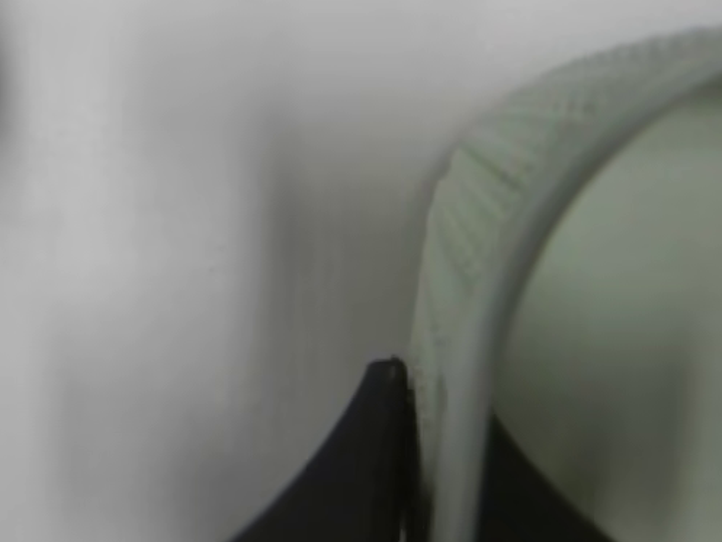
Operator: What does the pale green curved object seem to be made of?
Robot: Probably plastic
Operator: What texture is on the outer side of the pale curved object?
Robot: It has a row of fine ridges running across it.
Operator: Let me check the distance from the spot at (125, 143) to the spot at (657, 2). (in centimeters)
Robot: 13.2 cm.
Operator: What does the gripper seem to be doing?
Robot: Gripping a round object by its rim
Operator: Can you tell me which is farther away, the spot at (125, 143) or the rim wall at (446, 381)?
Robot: The spot at (125, 143).
